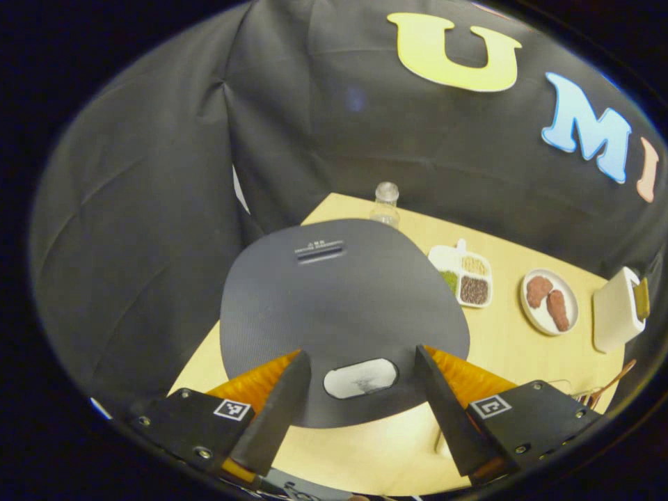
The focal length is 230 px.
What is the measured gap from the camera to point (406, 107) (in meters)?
0.45

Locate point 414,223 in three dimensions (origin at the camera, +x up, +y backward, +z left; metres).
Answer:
(0.097, -0.639, -0.242)

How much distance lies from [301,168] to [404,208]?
38.0cm

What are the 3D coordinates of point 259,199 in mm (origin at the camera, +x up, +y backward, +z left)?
(232, -838, 300)

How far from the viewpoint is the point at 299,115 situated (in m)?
0.56

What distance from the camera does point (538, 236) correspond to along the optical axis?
51.4cm

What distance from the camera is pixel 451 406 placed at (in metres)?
0.07

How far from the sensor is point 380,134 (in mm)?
537

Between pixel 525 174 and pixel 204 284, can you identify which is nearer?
pixel 525 174

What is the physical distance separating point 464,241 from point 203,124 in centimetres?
91.4

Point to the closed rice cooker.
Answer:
(342,313)

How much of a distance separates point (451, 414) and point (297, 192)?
81.2cm

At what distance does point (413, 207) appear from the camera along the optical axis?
669 millimetres

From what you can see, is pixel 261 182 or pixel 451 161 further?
pixel 261 182

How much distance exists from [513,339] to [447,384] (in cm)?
42.2

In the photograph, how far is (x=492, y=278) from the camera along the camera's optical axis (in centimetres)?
46.0

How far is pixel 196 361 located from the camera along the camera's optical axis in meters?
0.35

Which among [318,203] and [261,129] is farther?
[318,203]
